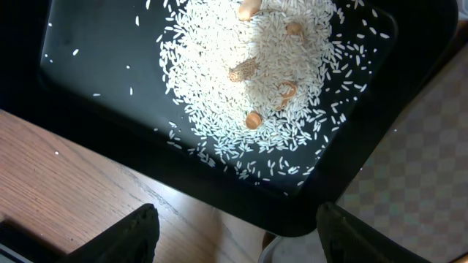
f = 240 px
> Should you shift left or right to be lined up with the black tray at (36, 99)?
Left
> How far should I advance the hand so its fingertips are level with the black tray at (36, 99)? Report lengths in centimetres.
Approximately 11.1 centimetres
